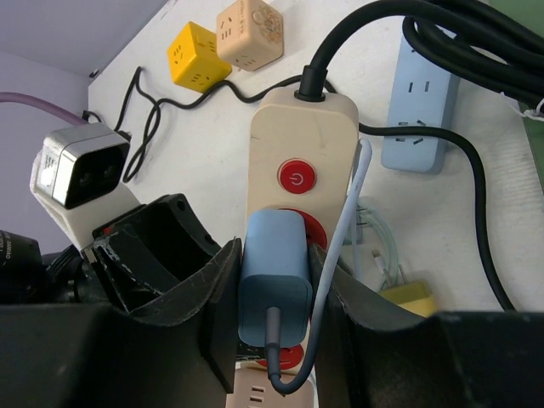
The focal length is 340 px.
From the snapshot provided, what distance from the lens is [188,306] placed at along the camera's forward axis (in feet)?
0.26

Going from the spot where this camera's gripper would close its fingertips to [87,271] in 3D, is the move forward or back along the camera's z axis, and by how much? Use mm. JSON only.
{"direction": "forward", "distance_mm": 49}

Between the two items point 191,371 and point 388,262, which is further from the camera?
point 388,262

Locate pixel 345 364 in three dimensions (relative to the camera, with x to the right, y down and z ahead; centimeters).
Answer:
(1.4, 3.3, 7.1)

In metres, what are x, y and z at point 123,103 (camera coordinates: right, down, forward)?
(-0.314, -0.215, 0.672)

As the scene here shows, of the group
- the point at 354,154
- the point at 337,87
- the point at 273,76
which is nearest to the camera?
the point at 354,154

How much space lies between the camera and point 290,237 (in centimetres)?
13.6

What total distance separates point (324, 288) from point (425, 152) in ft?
0.63

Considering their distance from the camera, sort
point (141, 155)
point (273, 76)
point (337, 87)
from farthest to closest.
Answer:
point (141, 155), point (273, 76), point (337, 87)

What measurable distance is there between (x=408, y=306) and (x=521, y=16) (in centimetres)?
21.7

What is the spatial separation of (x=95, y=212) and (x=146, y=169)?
42.8 cm

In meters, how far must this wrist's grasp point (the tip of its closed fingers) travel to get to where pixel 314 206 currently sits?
0.03

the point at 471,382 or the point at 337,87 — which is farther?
the point at 337,87

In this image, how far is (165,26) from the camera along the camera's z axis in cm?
58.3

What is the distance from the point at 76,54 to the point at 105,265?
2.636 ft

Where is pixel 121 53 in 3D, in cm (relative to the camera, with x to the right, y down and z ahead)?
(-33.9, -33.4, 71.1)

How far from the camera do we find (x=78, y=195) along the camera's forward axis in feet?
0.63

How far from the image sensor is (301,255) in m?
0.13

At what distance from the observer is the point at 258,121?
14.0 centimetres

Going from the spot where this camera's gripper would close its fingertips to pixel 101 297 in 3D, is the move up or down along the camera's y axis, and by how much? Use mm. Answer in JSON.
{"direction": "down", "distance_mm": 35}

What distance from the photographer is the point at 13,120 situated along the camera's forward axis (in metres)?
0.74

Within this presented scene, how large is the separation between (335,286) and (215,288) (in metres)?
0.03

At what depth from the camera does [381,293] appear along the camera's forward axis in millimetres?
282

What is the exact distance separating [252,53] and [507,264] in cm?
32.3

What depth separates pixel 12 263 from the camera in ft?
0.69

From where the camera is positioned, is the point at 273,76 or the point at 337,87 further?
the point at 273,76

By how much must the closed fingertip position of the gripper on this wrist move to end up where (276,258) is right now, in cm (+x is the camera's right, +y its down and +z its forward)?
(0.1, 0.1, -2.3)
